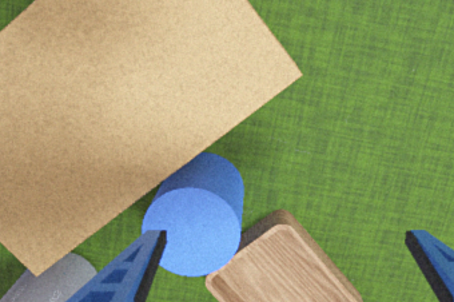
Would lining up on the box at (102,88) mean heading right?
=> Nope
From the tips of the fingers, how far is it to the tray at (287,291)?
=> 0.194 metres
What is the forward (approach-axis) distance from the jaw tips to the cylinder at (198,215)?
=> 0.087 metres
How far is the box at (102,88) in front of your fingers, counting only the direction they point?
=> 0.097 metres
Where is the cylinder at (198,215) left-right relative to the gripper fingers, and how far?
=> Left 0.044 metres
